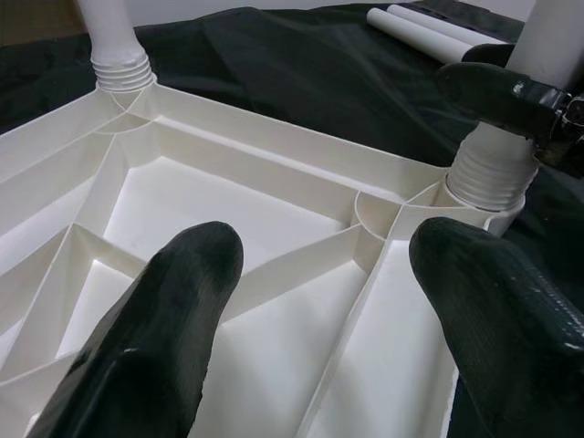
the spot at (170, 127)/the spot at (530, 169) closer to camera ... spot at (530, 169)
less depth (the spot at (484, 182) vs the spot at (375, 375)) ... spot at (375, 375)
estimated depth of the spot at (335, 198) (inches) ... 10.8
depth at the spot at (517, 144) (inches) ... 8.1
